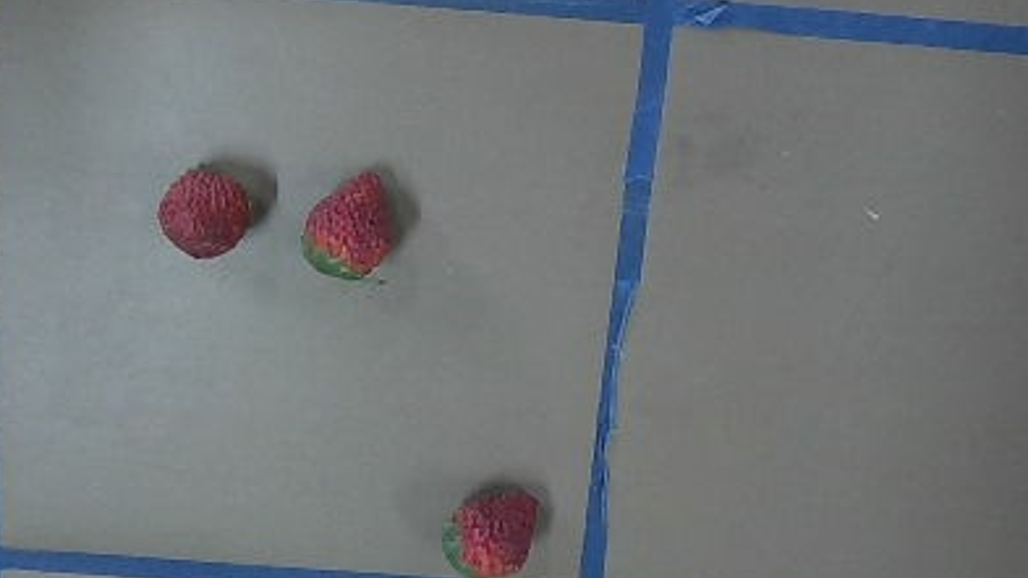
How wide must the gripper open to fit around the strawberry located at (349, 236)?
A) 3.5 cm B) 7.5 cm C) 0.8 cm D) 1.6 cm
A
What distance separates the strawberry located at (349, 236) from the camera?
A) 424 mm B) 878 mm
A
